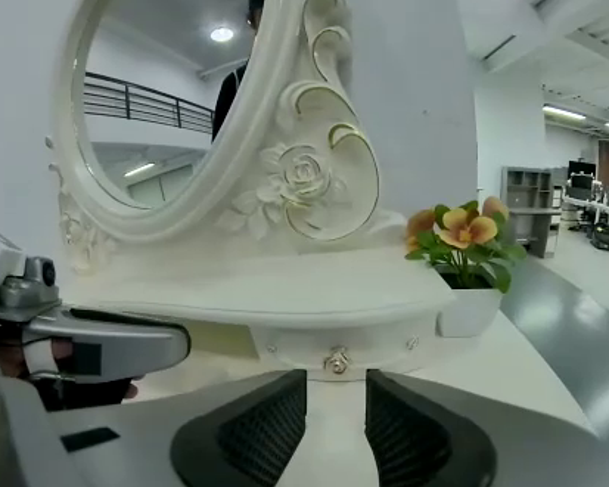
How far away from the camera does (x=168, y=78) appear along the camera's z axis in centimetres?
329.1

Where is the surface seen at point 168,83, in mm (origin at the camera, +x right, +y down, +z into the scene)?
(-2495, -2858, 3323)

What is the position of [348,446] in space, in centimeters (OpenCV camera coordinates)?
(2.7, 14.5, 12.2)

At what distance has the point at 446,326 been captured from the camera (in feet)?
0.65

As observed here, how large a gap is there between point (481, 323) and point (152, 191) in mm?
5614

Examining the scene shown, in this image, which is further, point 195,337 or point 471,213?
point 195,337

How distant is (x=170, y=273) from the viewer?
31.1cm

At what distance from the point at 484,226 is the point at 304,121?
0.701 feet

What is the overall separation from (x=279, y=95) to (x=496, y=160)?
343.7cm

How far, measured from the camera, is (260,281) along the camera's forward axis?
22.3 cm

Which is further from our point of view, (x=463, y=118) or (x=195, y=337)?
(x=195, y=337)

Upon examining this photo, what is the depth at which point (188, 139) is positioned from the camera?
13.418 ft

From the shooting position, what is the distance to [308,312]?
0.492ft

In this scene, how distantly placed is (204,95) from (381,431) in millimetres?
5596

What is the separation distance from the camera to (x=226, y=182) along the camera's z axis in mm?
265

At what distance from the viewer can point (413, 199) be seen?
26.2 cm

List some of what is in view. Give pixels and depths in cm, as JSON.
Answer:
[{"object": "drawer", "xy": [372, 349], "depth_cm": 16.1}, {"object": "flower pot", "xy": [463, 251], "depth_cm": 16.6}]

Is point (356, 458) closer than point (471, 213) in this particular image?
Yes
